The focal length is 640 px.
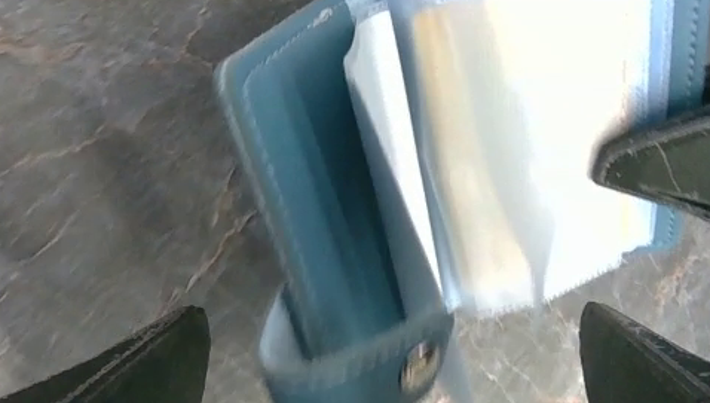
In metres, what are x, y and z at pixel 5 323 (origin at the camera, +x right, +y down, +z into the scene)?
(-0.082, 0.029, 0.156)

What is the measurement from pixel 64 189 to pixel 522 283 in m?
0.122

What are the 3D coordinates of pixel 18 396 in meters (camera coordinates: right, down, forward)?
(-0.049, 0.029, 0.096)

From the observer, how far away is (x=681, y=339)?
0.807 ft

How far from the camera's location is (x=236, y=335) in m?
0.177

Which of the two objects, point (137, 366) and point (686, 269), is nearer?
point (137, 366)

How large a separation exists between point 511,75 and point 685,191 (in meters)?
0.060

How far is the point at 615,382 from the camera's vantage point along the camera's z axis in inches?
4.65

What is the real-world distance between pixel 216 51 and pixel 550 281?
0.111m

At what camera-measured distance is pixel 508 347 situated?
21.3 centimetres

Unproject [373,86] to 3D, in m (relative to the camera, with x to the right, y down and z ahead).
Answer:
(0.005, -0.026, 0.147)

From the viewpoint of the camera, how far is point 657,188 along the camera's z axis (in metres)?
0.171

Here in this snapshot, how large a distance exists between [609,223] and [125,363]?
0.450 ft

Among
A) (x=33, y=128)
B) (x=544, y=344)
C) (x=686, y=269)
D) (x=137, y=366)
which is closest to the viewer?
(x=137, y=366)

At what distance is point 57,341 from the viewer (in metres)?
0.160

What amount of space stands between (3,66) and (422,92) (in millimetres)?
96

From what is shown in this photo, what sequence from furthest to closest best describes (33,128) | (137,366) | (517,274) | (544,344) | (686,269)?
(686,269) → (544,344) → (517,274) → (33,128) → (137,366)

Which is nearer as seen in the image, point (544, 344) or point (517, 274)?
point (517, 274)

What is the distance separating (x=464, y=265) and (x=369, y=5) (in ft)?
0.245

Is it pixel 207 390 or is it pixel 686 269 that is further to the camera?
pixel 686 269

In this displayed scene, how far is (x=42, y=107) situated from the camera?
0.156 meters

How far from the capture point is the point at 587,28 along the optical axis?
160 millimetres

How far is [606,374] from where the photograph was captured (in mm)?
124
